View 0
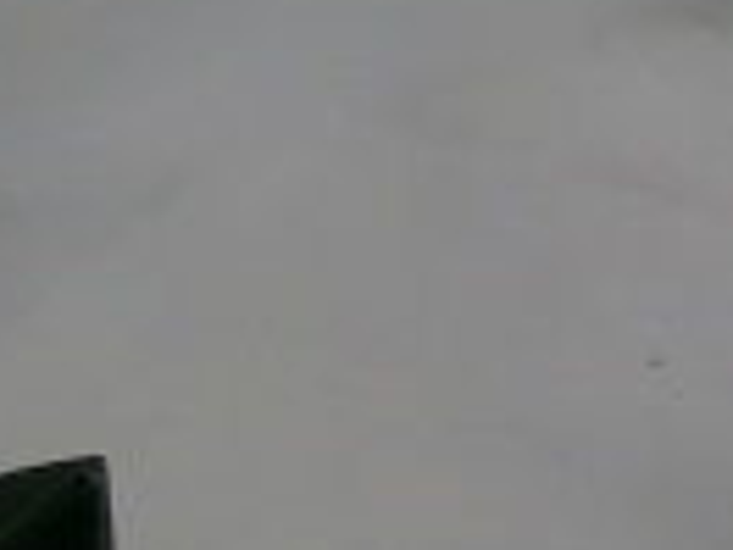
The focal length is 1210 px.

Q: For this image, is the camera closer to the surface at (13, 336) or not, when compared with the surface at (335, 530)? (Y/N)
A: N
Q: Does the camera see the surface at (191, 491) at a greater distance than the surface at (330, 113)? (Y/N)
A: N
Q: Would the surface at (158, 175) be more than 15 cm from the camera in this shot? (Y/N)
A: Y
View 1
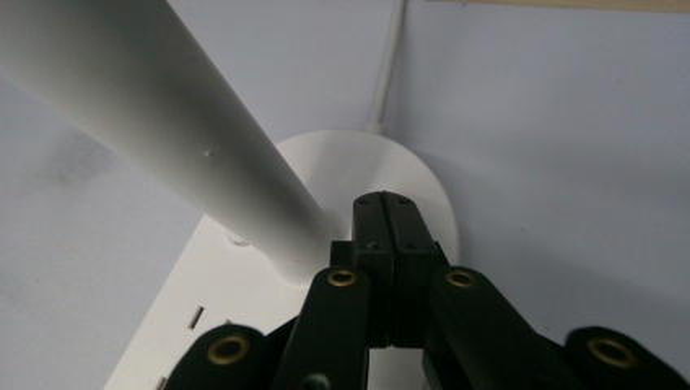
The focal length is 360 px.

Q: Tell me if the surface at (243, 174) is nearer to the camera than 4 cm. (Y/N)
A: N
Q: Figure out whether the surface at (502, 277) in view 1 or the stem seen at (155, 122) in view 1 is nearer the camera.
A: The stem seen at (155, 122) in view 1 is closest.
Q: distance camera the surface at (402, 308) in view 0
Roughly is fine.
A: Approximately 28 cm.
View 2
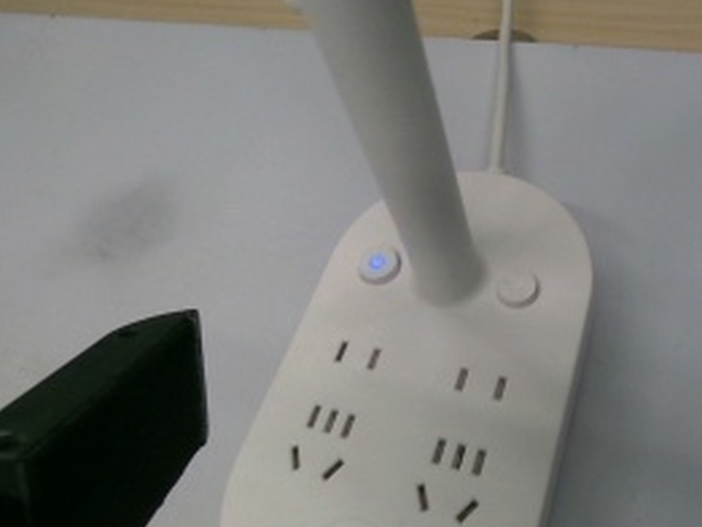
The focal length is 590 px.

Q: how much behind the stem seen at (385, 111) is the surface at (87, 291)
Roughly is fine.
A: Just about 17 cm.
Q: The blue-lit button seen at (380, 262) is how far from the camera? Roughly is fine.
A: It's 22 cm away.
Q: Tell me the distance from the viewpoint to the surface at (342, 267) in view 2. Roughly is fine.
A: I'd say 22 cm.
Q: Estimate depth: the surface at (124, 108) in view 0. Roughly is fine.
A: I'd estimate 40 cm.
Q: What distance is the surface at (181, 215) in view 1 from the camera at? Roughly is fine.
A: The camera is 18 cm from the surface at (181, 215) in view 1.
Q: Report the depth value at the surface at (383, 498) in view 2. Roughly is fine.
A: About 17 cm.
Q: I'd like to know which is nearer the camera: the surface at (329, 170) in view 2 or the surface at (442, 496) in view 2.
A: The surface at (442, 496) in view 2 is closer to the camera.
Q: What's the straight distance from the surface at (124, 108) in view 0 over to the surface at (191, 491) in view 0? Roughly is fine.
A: Around 18 cm.
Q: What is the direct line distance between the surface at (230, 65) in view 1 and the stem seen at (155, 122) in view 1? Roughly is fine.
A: Somewhere around 20 cm.
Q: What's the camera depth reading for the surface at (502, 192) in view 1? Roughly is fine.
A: Somewhere near 15 cm.
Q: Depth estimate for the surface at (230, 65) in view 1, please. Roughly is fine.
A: Roughly 23 cm.
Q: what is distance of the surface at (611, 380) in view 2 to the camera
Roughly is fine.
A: That's 20 cm.
